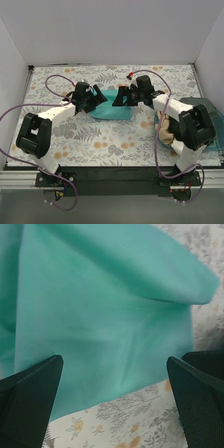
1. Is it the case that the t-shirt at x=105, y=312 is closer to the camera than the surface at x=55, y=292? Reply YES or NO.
NO
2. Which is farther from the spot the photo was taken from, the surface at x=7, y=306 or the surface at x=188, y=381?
The surface at x=7, y=306
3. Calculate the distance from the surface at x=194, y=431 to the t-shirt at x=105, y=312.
132 mm
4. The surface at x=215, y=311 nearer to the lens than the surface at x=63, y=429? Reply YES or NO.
NO
